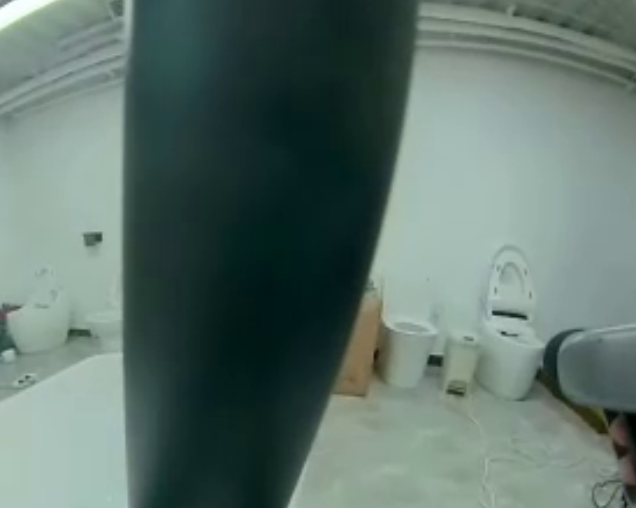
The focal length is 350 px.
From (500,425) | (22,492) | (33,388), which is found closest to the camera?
(22,492)

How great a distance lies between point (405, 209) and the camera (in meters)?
3.65

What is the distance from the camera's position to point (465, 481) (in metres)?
1.67

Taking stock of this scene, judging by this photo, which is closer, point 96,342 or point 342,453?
point 342,453

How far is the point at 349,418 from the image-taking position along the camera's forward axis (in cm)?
227.4

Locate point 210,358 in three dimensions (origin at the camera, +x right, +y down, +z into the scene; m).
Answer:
(-0.031, 0.031, 0.099)

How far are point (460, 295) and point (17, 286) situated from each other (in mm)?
5601

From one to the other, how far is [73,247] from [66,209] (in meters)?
0.51

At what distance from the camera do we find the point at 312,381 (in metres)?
0.11

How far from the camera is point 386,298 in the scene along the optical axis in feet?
11.48

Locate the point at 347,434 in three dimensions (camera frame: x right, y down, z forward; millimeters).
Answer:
(234, 1090, 2050)

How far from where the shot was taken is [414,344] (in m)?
2.90

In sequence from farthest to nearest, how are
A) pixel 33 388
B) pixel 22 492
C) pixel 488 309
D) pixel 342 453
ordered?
pixel 488 309 → pixel 342 453 → pixel 33 388 → pixel 22 492

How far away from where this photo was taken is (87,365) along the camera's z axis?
3.376 feet

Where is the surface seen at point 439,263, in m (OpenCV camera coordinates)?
(1.180, 0.061, 3.627)

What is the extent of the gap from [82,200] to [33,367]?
224.5cm

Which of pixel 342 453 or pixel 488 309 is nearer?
pixel 342 453

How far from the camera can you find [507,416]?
2.52 metres

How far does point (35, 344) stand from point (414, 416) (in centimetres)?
408.2

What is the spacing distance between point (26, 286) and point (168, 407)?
215.07 inches

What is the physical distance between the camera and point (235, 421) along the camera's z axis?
10.1 centimetres

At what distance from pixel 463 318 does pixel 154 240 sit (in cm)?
385.3

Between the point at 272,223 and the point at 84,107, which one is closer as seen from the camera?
the point at 272,223
